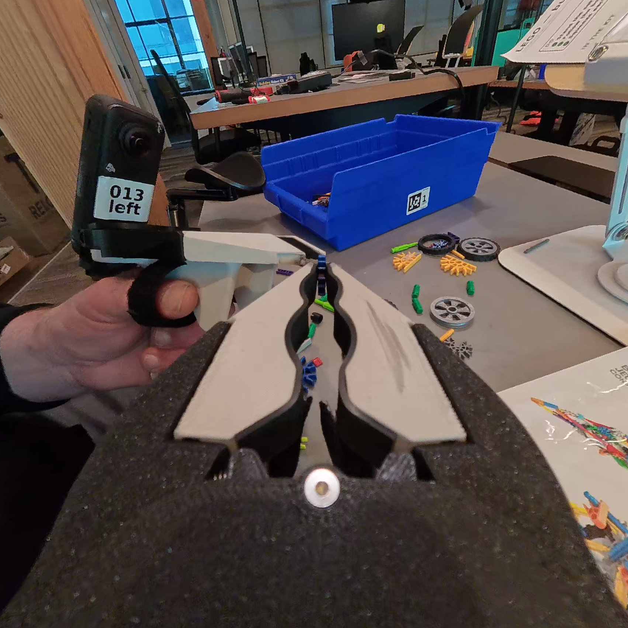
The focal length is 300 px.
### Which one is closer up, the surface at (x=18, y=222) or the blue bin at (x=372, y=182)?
the blue bin at (x=372, y=182)

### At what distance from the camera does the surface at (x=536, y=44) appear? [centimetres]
about 28.0cm

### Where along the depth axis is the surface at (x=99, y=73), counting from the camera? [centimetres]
about 54.5cm

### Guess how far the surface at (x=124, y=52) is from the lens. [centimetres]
about 430.2cm

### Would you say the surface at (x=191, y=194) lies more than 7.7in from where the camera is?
yep

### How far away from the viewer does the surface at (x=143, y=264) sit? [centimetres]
about 19.6cm

